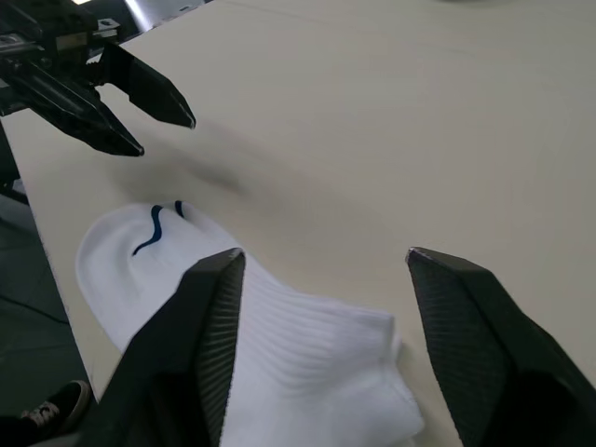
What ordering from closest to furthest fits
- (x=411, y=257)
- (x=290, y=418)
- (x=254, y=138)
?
(x=411, y=257)
(x=290, y=418)
(x=254, y=138)

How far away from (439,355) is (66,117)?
0.668 ft

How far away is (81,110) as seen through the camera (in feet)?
0.62

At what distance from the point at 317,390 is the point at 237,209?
139 millimetres

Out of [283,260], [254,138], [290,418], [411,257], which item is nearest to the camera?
[411,257]

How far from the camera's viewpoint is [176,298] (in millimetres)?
70

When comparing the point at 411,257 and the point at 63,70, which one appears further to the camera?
the point at 63,70

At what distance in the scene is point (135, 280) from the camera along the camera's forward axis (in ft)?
0.75

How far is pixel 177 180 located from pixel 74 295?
11.2cm

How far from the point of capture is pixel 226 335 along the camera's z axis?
76 millimetres

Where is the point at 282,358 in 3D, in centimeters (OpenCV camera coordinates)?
(-0.7, 6.5, 17.2)

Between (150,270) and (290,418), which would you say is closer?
(290,418)

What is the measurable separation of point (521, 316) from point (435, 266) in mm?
24

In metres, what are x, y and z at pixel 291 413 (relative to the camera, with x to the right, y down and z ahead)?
(-0.002, 0.083, 0.155)

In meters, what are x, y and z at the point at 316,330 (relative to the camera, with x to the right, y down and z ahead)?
(0.010, 0.053, 0.178)

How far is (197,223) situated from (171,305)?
0.620 feet

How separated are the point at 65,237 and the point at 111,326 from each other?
0.341 ft

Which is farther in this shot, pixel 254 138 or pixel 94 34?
pixel 254 138

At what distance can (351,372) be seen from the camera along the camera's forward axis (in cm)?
15.8

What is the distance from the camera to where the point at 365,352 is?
163mm

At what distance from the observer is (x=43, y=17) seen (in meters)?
0.19

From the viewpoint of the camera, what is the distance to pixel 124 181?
0.31 metres

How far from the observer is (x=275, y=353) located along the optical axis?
0.574 ft
